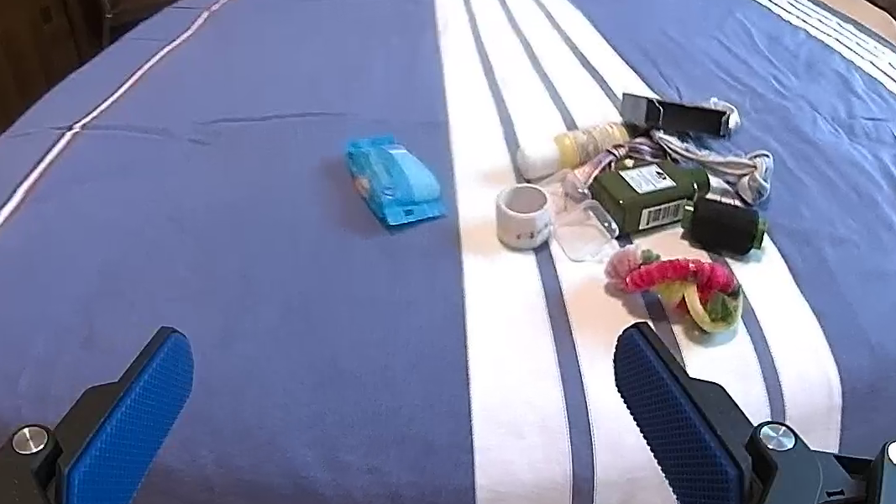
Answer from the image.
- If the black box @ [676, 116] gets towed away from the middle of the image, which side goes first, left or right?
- Right
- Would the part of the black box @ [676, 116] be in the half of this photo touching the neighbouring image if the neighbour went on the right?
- Yes
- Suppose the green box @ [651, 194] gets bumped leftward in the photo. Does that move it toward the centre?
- Yes
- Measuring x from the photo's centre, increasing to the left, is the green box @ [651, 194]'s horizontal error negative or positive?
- Negative
